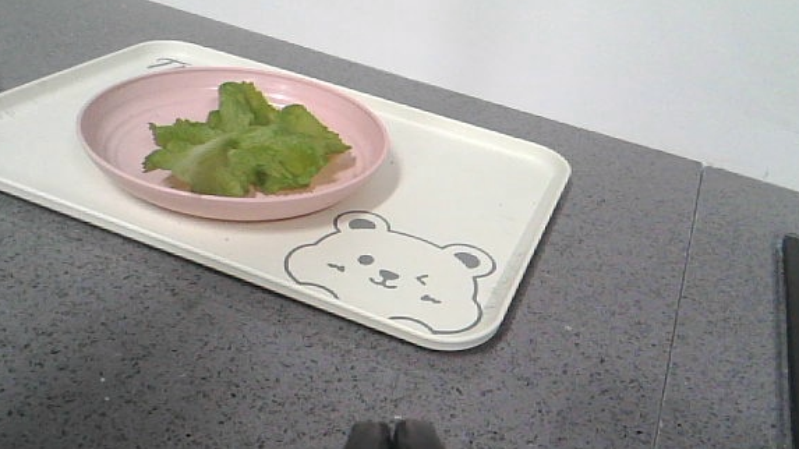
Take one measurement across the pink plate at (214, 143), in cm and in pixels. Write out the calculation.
Physical size ≈ 19.2 cm
Edge pixels: (84, 143), (388, 143)
Apparent size = 388 − 84 = 304 px
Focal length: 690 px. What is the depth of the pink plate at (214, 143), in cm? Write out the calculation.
Depth = focal length × physical size ÷ apparent size = 690 × 19.2 ÷ 304 = 43.6 cm
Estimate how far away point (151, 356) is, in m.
0.317
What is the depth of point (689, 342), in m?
0.389
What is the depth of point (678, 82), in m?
0.579
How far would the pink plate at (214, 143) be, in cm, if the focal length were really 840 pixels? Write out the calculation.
Depth = focal length × physical size ÷ apparent size = 840 × 19.2 ÷ 304 = 53.1 cm
